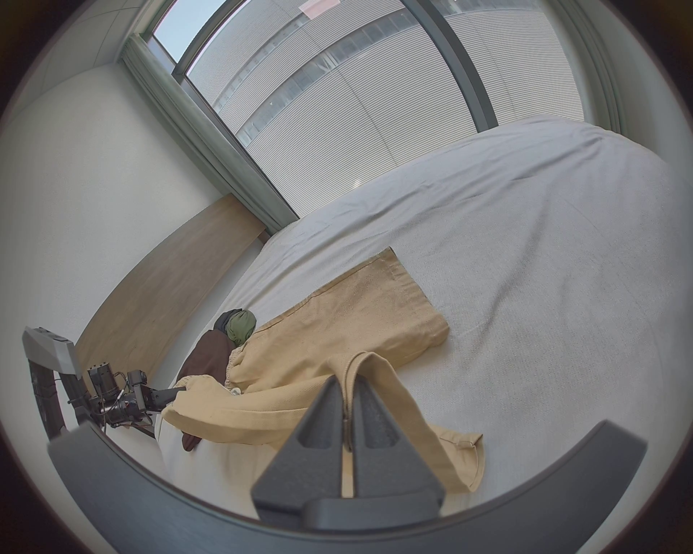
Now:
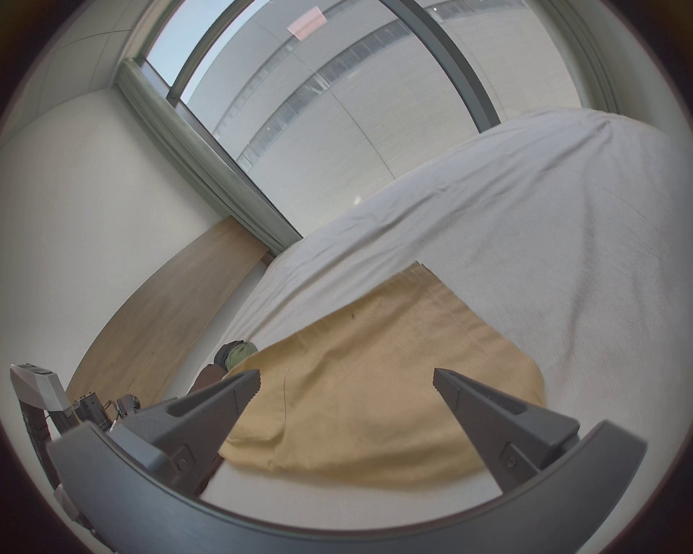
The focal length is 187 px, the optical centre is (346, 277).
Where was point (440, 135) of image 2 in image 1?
[440, 130]
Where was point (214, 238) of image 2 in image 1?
[215, 214]
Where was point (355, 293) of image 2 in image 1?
[339, 271]
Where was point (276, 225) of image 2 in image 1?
[275, 204]
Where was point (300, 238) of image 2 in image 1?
[297, 218]
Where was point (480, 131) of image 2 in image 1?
[478, 131]
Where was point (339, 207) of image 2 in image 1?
[336, 191]
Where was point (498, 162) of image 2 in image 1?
[482, 165]
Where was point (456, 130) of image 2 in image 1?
[456, 127]
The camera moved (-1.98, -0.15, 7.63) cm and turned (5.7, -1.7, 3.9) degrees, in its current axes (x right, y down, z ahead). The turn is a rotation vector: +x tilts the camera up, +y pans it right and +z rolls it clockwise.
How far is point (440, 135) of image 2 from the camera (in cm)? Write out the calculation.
In image 1: (440, 130)
Lens distortion: too large to triangulate
Depth by eye ≈ 81.3 cm
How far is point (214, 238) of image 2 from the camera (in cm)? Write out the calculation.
In image 1: (215, 214)
Lens distortion: too large to triangulate
Depth by eye ≈ 104.7 cm
